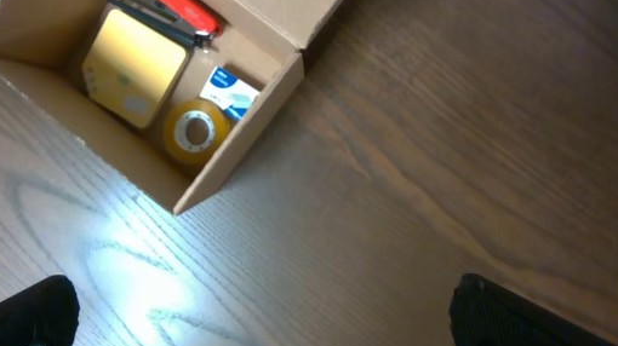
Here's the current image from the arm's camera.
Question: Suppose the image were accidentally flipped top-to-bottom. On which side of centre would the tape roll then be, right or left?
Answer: Left.

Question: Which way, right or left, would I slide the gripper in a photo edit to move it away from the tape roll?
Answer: Right.

